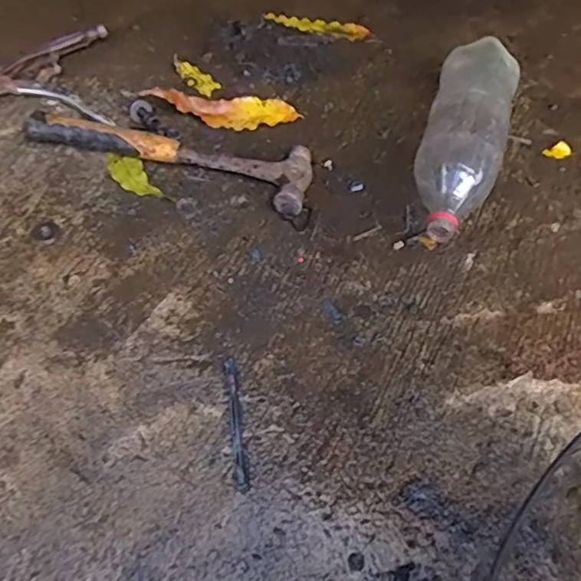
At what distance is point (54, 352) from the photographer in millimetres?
544

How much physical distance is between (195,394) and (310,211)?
0.248 m

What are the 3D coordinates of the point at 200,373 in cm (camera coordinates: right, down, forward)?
(-8.4, 7.7, 54.9)

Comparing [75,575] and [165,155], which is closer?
[75,575]

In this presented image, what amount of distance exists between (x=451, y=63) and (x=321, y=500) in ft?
1.815

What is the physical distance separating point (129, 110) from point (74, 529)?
0.465 metres

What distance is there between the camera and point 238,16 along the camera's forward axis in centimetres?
86.3

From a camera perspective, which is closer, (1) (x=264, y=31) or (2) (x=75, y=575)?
(2) (x=75, y=575)

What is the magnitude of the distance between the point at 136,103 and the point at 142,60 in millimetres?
99

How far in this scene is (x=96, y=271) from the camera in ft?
1.966

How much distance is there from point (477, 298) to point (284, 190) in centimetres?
23.5

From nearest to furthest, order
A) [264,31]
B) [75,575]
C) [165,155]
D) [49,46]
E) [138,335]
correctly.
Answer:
[75,575] < [138,335] < [165,155] < [49,46] < [264,31]

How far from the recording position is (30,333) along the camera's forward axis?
21.78 inches

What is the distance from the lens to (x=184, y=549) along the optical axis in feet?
1.550

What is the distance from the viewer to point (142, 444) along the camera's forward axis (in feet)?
1.688

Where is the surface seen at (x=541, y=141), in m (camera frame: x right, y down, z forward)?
(0.319, -0.189, 0.748)

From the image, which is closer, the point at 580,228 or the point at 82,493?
the point at 82,493

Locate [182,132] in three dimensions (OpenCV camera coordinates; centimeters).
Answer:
(-12.8, -18.7, 69.9)

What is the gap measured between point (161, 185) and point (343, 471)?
1.200 feet

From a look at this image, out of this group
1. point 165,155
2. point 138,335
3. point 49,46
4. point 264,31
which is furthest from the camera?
point 264,31

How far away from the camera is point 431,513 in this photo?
0.497 metres

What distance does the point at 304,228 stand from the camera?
0.651 m

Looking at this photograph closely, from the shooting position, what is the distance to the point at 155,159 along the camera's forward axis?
0.662 meters
